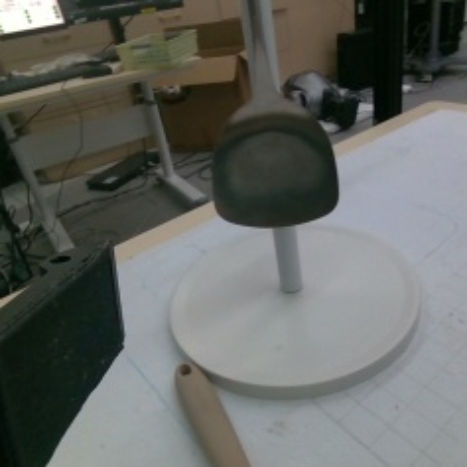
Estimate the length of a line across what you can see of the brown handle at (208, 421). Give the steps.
True size ≈ 2.0 cm
Edge pixels: (195, 428), (225, 413)
Size in the image = √((225 - 195)² + (428 - 413)²) = 34 px
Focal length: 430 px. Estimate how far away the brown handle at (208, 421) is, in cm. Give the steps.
Distance from the camera = focal length × true size / size in the image = 430 × 2.0 / 34 = 25.3 cm
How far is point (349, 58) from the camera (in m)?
3.192
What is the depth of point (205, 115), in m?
2.426
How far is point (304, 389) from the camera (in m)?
0.276
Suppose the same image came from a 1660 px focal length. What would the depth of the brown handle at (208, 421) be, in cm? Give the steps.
Distance from the camera = focal length × true size / size in the image = 1660 × 2.0 / 34 = 97.6 cm
